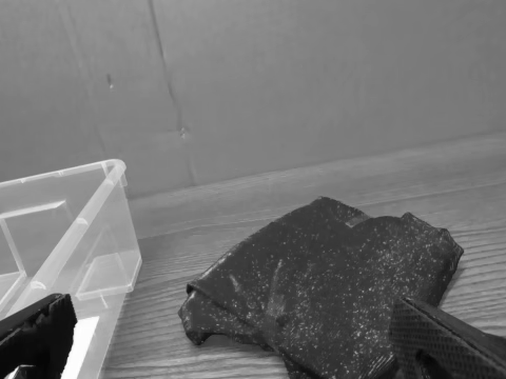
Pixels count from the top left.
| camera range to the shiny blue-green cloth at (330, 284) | 310 mm. |
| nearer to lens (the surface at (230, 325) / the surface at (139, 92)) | The surface at (230, 325). |
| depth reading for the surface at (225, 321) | 304 mm. |
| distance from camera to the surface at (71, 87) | 569 mm. |
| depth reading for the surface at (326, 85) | 594 mm. |
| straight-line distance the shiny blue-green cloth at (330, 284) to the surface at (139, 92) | 456 mm. |
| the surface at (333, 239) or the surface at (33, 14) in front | The surface at (333, 239). |
